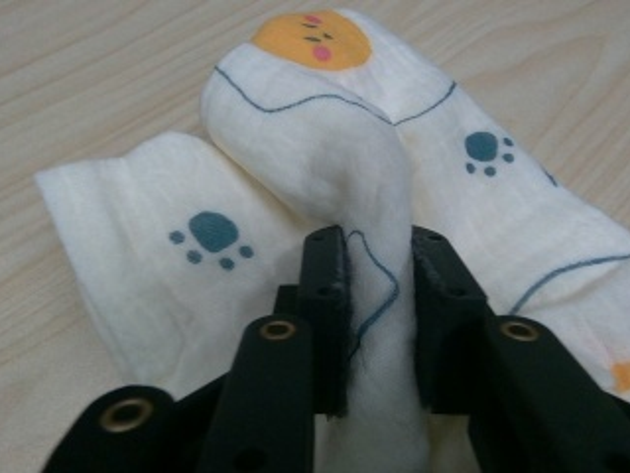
the point at column 16, row 66 vs the point at column 24, row 414 depth delta - 5.3 cm.
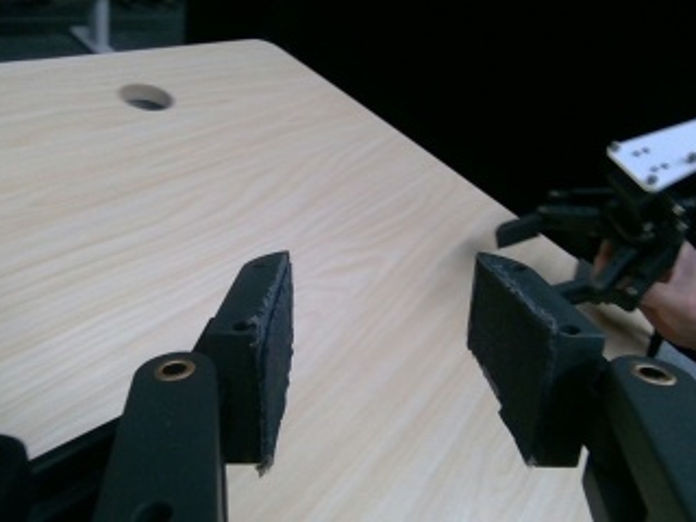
the point at column 542, row 272 vs the point at column 70, row 362 depth delta - 22.5 cm.
